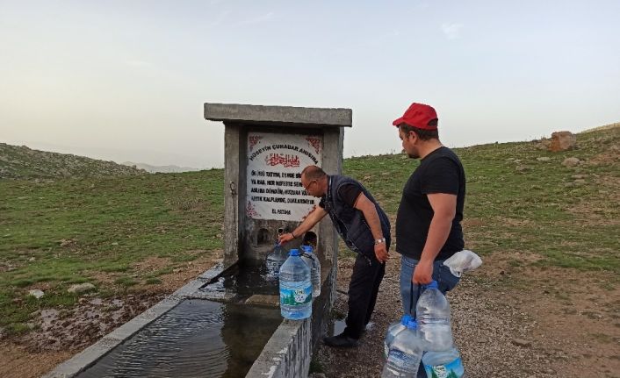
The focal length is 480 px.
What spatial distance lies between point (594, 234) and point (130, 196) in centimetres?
1389

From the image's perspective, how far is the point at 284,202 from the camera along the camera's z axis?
6523 millimetres

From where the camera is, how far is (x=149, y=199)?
1616 centimetres

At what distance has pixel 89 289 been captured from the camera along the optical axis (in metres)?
7.24

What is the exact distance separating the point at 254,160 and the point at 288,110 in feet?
3.73

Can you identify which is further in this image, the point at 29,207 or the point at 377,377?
the point at 29,207

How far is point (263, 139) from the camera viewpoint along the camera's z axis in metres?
6.50

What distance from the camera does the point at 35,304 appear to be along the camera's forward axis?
6652 millimetres

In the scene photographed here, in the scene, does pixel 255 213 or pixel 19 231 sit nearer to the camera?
pixel 255 213

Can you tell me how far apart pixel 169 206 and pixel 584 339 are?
12.2 meters

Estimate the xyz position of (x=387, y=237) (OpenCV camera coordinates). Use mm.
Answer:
(780, 485, 4777)

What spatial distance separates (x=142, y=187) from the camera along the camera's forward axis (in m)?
18.1

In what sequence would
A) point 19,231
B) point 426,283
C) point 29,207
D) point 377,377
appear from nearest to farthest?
point 426,283, point 377,377, point 19,231, point 29,207

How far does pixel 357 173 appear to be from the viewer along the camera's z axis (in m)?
19.2

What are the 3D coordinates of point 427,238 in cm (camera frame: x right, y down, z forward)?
(81, 34, 327)

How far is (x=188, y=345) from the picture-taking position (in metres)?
4.07

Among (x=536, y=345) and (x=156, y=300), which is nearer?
(x=536, y=345)

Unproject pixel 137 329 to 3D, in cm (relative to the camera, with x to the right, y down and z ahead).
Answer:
(-152, 124, 420)

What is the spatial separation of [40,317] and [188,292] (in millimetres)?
2523

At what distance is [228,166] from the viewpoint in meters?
6.37

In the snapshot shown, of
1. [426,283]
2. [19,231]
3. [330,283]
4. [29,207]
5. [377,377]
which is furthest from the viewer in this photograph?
[29,207]

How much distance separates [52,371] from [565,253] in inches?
338

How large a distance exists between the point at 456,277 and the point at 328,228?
271 cm
